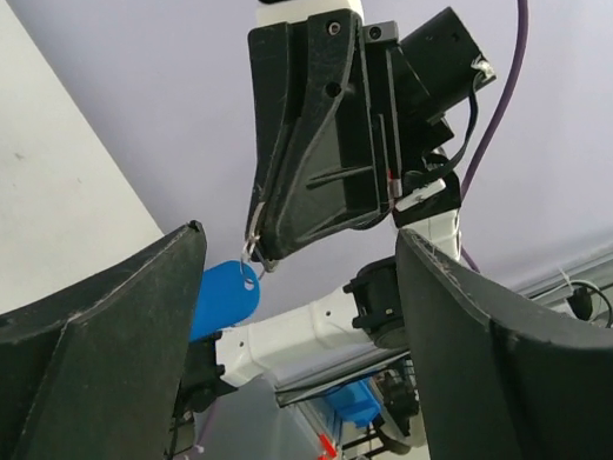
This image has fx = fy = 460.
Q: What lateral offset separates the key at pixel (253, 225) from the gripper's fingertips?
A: Left 1.8 centimetres
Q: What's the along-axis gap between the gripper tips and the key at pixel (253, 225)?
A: 1.8 centimetres
